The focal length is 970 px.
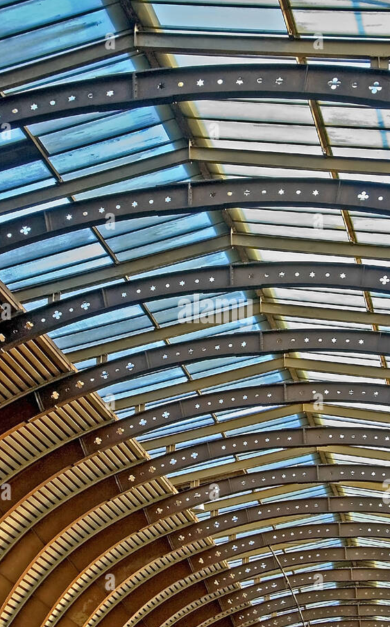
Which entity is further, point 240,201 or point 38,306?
point 38,306

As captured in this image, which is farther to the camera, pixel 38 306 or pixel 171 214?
pixel 38 306

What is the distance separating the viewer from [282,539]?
4684cm

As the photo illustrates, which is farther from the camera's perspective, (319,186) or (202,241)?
(202,241)

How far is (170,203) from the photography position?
23.4 metres

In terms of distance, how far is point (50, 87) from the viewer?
19957 millimetres

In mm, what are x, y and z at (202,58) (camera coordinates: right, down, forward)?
(162, -5574, 21457)

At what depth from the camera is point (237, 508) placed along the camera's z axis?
48.1 m

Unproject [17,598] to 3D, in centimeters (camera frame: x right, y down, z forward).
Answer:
(-703, 1128, 3822)

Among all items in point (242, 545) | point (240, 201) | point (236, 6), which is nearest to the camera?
point (236, 6)

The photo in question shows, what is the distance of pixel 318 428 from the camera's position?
3679 centimetres

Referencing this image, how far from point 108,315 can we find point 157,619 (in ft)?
80.7

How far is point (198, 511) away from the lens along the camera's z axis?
4563 cm

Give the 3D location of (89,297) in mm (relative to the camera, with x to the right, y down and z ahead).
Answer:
(-2952, -454, 27408)

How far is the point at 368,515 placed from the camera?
5184 centimetres

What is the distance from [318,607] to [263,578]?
14.9 ft

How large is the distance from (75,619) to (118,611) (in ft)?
14.9

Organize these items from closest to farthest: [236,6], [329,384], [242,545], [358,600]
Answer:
[236,6] < [329,384] < [242,545] < [358,600]

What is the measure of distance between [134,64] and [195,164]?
14.2 ft

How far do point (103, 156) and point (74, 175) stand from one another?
90 cm

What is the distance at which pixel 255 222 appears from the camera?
27.4 meters

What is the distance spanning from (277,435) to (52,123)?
1799cm

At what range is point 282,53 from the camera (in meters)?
19.4
